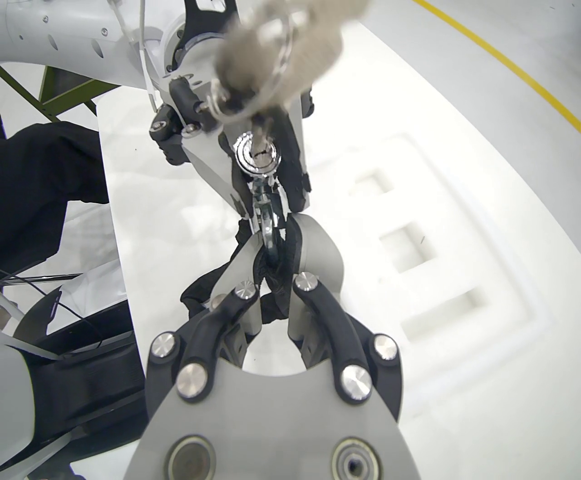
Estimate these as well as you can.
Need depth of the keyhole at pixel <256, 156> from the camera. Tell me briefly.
In camera coordinates, the keyhole at pixel <256, 156> has a depth of 4.1 in.
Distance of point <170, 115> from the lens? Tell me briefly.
From where the picture was taken, point <170, 115> is about 4.4 in away.
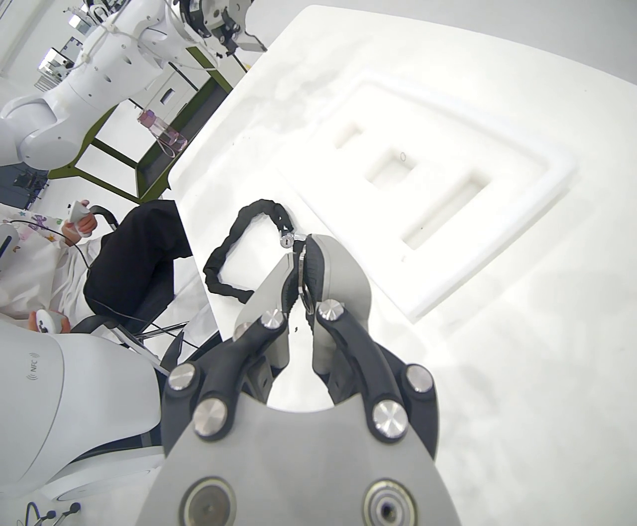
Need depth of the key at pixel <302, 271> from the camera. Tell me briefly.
In camera coordinates, the key at pixel <302, 271> has a depth of 4.6 in.
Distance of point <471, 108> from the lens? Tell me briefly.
From where the picture was taken, point <471, 108> is about 9.9 in away.
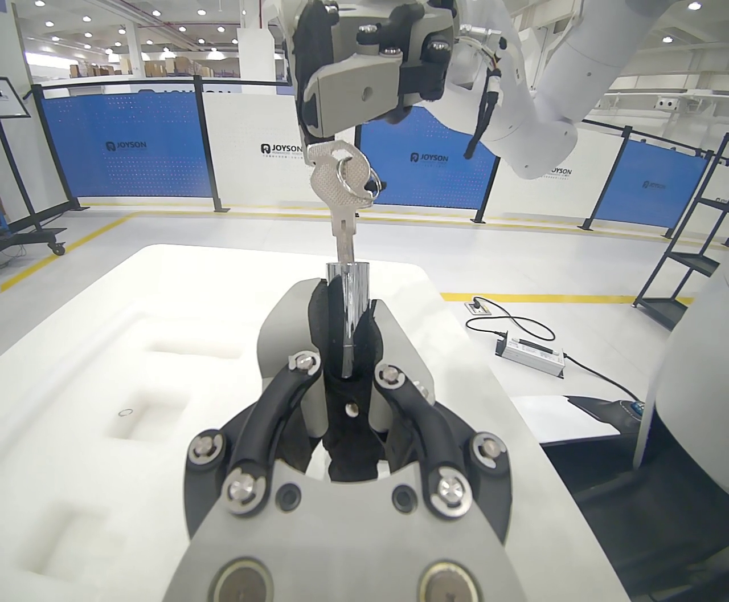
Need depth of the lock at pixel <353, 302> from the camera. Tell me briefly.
In camera coordinates, the lock at pixel <353, 302> has a depth of 4.4 in.
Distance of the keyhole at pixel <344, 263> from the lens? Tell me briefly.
From where the picture was taken, the keyhole at pixel <344, 263> is about 4.6 in away.
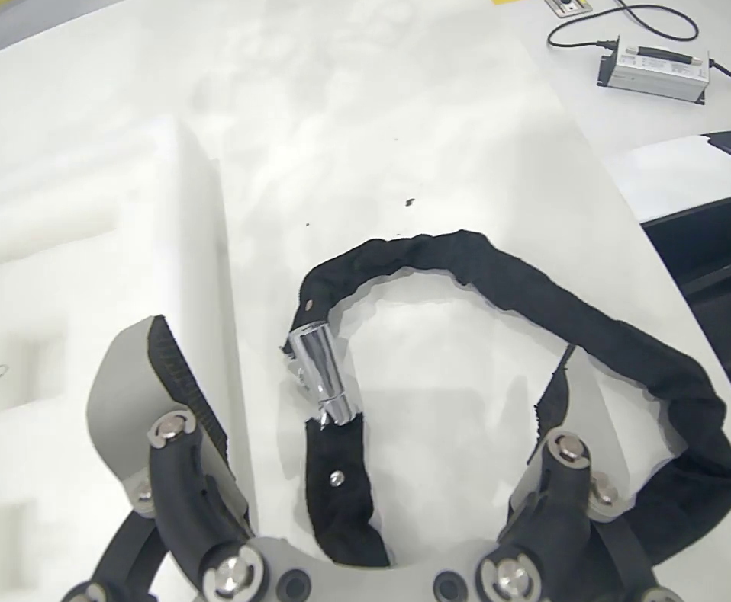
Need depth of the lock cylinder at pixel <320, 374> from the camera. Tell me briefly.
In camera coordinates, the lock cylinder at pixel <320, 374> has a depth of 6.6 in.
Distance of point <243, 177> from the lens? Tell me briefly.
From where the picture was taken, point <243, 177> is about 10.7 in away.
